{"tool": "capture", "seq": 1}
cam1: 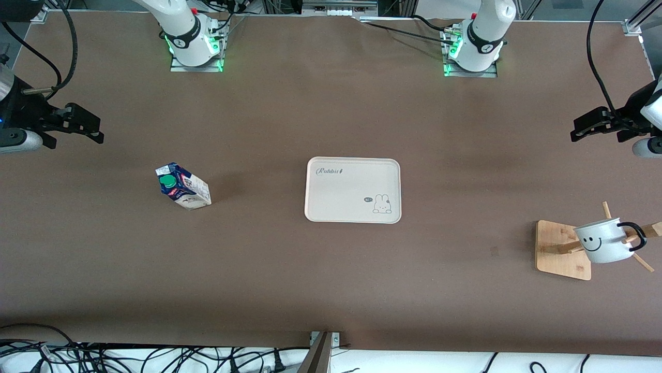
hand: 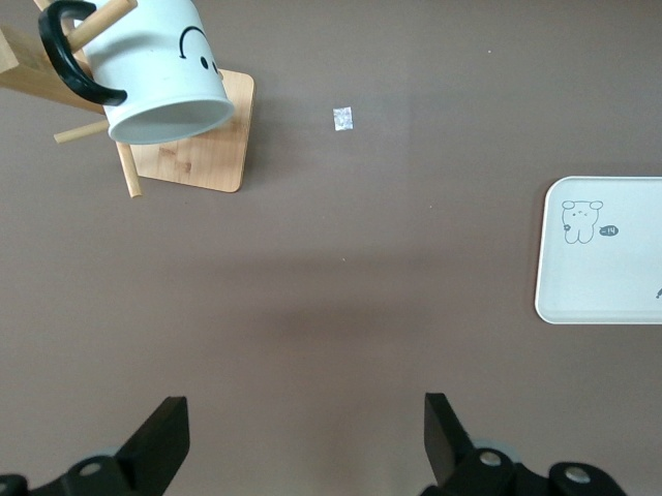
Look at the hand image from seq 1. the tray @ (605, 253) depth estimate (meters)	0.587
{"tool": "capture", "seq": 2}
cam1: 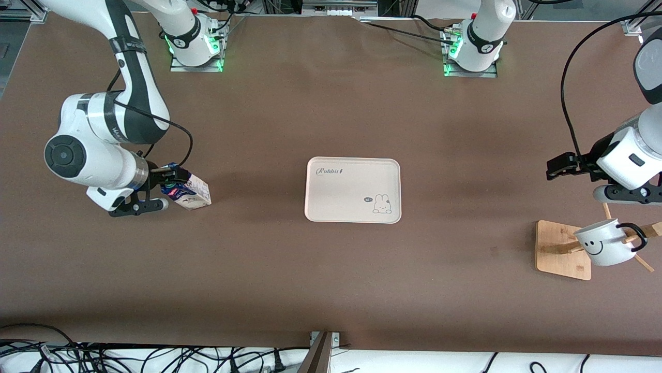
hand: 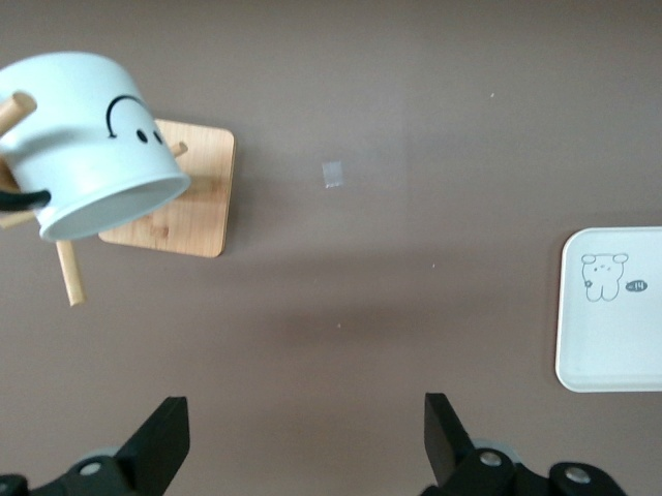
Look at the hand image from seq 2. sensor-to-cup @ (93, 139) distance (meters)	0.226
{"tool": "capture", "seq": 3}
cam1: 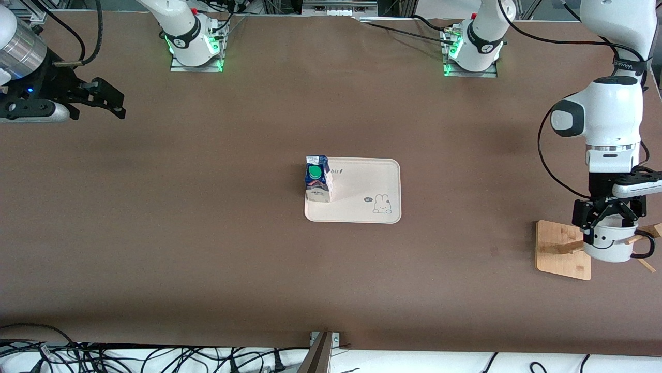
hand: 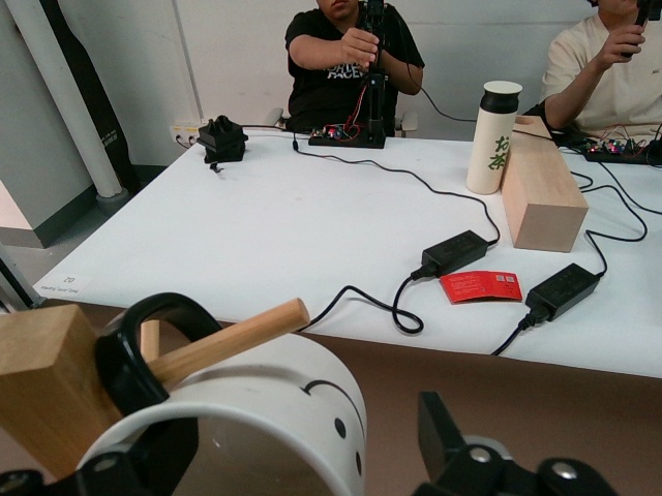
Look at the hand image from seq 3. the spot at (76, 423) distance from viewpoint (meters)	0.127
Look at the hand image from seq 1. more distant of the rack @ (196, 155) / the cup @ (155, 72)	rack
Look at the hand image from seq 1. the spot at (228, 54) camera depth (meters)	0.538
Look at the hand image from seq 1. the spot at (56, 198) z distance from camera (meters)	0.571
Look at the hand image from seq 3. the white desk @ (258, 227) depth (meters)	0.763
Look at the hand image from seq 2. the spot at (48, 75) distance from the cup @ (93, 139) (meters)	0.041
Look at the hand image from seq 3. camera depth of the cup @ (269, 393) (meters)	0.132
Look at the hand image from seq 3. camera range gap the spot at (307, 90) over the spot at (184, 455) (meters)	1.331
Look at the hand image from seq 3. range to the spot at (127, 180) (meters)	2.241
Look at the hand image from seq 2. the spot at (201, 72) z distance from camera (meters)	0.487
